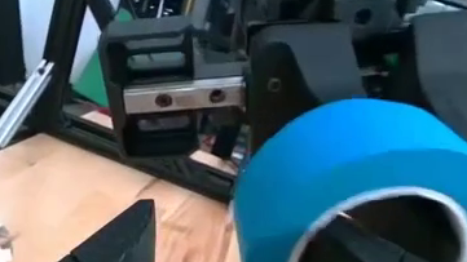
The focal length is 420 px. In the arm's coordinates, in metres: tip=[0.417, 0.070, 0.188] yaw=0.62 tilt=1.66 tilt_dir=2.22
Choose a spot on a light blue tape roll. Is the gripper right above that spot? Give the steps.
Light blue tape roll: pixel (360, 147)
Going straight down, the gripper lands at: (227, 214)
Gap right in the image ≈ 0.015 m
Gap up in the image ≈ -0.020 m, after correcting for the viewing angle (in raw pixels, the point is above the landing spot)
Image right, in the arm's axes = (cos(yaw), sin(yaw)) = (cos(0.62), sin(0.62)) = (0.814, 0.581)
Image up, in the arm's axes = (-sin(yaw), cos(yaw)) = (-0.581, 0.814)
Move = gap right × image right + gap up × image up = 0.015 × (0.814, 0.581) + (-0.020) × (-0.581, 0.814) = (0.024, -0.008) m
New position = tip + move = (0.417, 0.070) + (0.024, -0.008) = (0.441, 0.062) m
Length of the move = √(0.024² + (-0.008)²) = 0.025 m
Lined up (within 0.02 m)? 0.025 ≥ 0.02, so no
